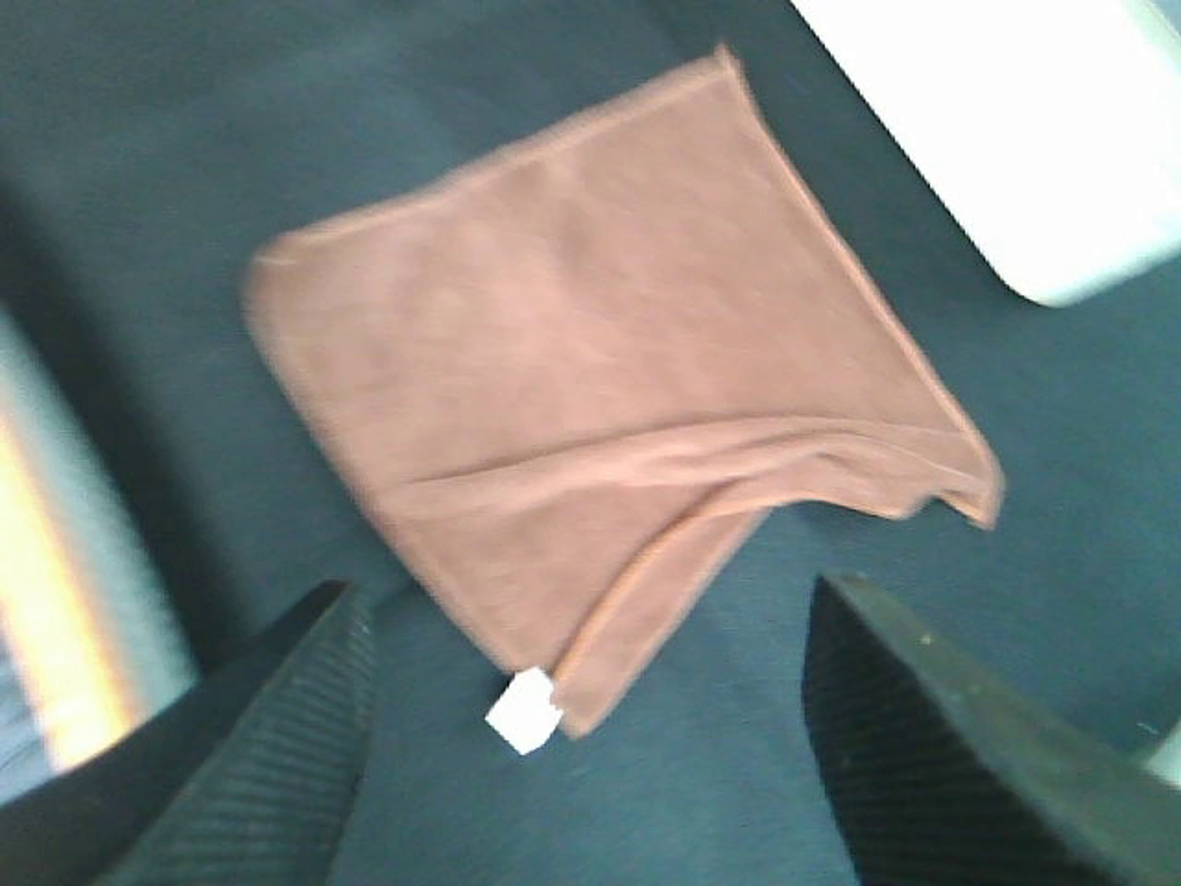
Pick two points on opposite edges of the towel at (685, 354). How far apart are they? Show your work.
Real span ≈ 32.4 cm
Edges: (369, 518), (859, 265)
Span in the image = √((859 − 369)² + (518 − 265)²) = 551 px
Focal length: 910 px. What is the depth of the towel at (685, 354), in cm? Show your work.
Depth = focal length × real span / span in the image = 910 × 32.4 / 551 = 53.5 cm
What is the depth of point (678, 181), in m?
0.556
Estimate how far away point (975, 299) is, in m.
0.567
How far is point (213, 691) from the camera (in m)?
0.088
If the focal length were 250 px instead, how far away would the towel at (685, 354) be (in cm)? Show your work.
Depth = focal length × real span / span in the image = 250 × 32.4 / 551 = 14.7 cm
